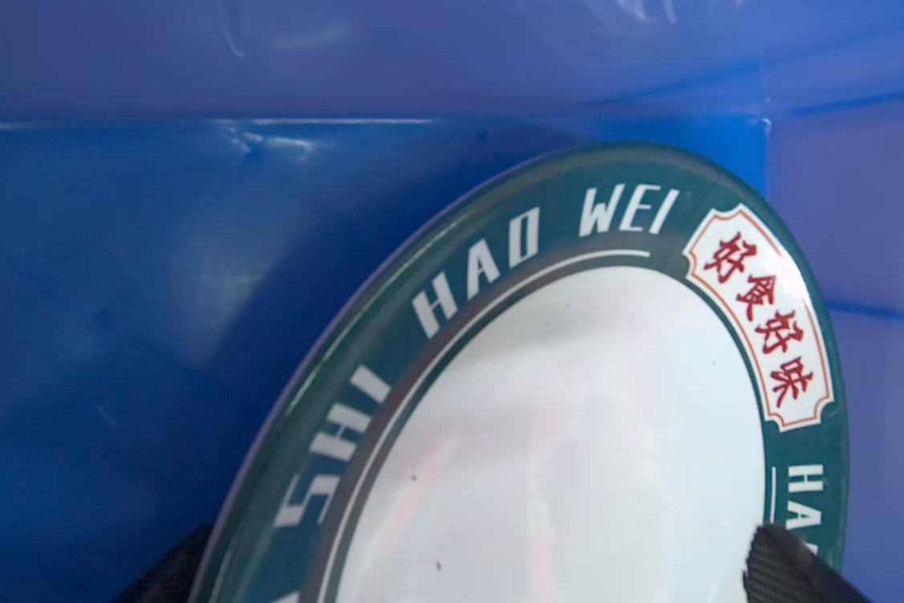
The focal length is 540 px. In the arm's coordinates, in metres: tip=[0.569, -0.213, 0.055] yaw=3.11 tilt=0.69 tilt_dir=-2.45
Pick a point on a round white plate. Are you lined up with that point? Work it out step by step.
Round white plate: at (557, 462)
Spot straight below the gripper: (444, 514)
Gap right in the picture: about 0.029 m
Gap up in the picture: about 0.003 m
Picture right, in the arm's axes = (cos(yaw), sin(yaw)) = (cos(3.11), sin(3.11)) = (-1.000, 0.032)
Picture up, in the arm's axes = (-sin(yaw), cos(yaw)) = (-0.032, -1.000)
Move = gap right * picture right + gap up * picture up = 0.029 * (-1.000, 0.032) + 0.003 * (-0.032, -1.000) = (-0.029, -0.002) m
Target = tip + move = (0.569, -0.213) + (-0.029, -0.002) = (0.540, -0.215) m
Distance to move = sqrt((-0.029)^2 + (-0.002)^2) = 0.029 m
Lined up (within 0.02 m)? 0.029 >= 0.02, so no
